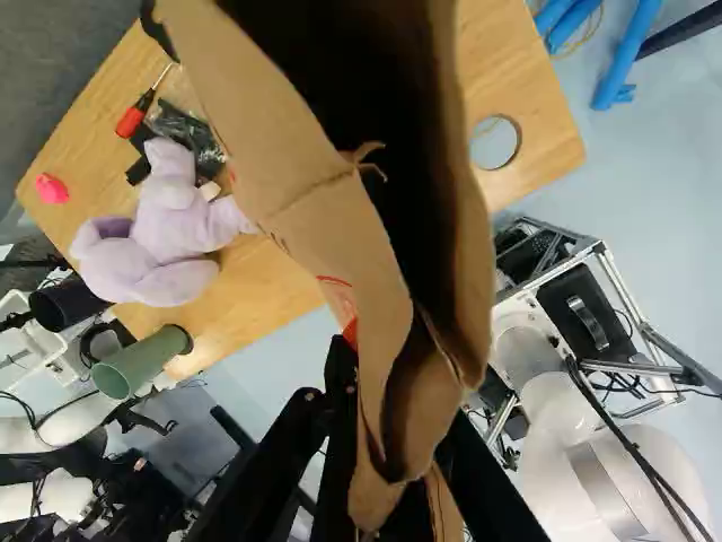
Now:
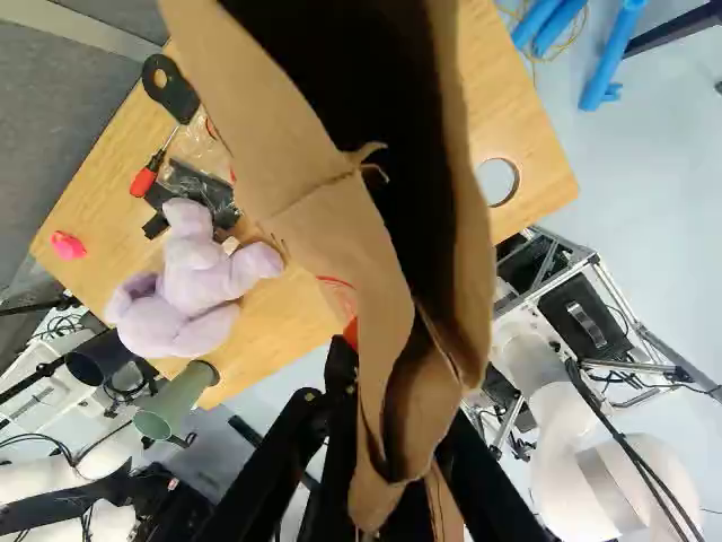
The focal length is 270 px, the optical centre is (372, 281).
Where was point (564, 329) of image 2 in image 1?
[563, 324]
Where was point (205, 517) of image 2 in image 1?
[181, 512]
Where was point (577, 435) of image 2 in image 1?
[571, 429]
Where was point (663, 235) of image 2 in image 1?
[673, 246]
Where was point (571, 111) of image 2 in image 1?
[583, 109]
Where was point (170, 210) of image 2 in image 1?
[151, 148]
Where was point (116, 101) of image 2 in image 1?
[114, 40]
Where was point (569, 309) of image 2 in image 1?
[569, 305]
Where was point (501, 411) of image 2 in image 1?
[491, 415]
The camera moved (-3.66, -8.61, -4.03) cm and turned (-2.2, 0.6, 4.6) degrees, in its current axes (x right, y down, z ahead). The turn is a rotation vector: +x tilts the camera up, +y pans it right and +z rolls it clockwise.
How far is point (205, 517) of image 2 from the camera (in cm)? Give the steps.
Match in image 1: (181, 512)
Lens distortion: too large to triangulate
Depth: about 229.2 cm
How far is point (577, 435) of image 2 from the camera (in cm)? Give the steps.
Match in image 1: (571, 429)
Lens distortion: small
With the camera's turn undone = (571, 429) rotated by (2.2, -0.6, -4.6) degrees = (573, 399)
Shift in y = 399 - 435 = -36 px
Pixels from centre = 399 - 281 = 118 px
Depth = (focal length * move down - pixels from centre * move ahead) / shift = (270 * (-8.61) - 118 * (-4.03)) / (-36) = (-2324.7 - (-475.54)) / (-36) = -1849.16 / (-36) = 51.4 cm
